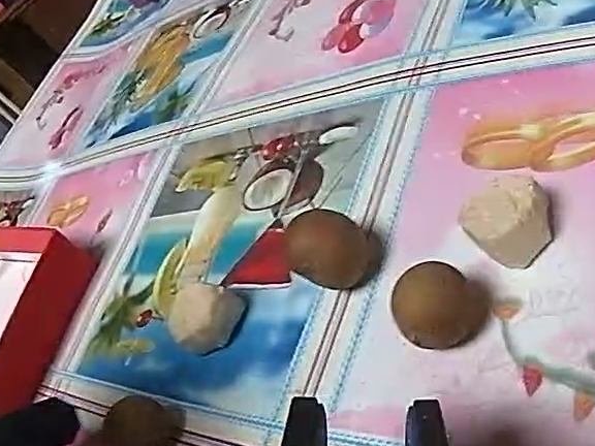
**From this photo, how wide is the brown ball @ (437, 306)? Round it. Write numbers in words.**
two centimetres

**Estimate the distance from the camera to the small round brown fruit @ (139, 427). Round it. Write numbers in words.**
eighteen centimetres

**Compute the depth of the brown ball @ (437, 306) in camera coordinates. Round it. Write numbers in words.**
fifteen centimetres

